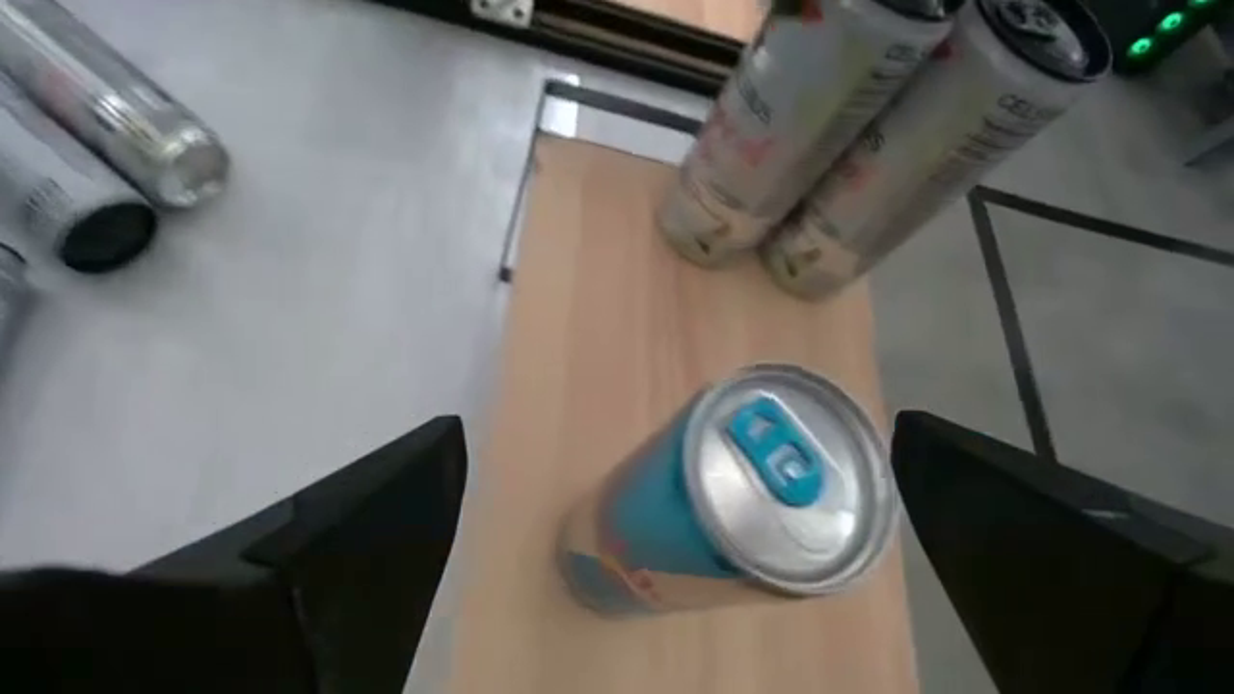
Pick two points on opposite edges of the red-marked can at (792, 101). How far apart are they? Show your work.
Real size ≈ 5.2 cm
Endpoints: (743, 58), (844, 147)
Size in the image = √((844 - 743)² + (147 - 58)²) = 135 px
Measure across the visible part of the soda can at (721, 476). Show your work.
Real size ≈ 4.9 cm
Endpoints: (713, 387), (734, 602)
Size in the image = √((734 - 713)² + (602 - 387)²) = 216 px
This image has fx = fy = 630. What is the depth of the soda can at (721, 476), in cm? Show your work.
Depth = focal length × real size / size in the image = 630 × 4.9 / 216 = 14.3 cm
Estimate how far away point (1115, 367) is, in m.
1.876
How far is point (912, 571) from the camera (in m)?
1.396
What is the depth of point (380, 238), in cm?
44.4
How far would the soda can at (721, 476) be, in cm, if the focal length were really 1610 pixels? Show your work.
Depth = focal length × real size / size in the image = 1610 × 4.9 / 216 = 36.5 cm
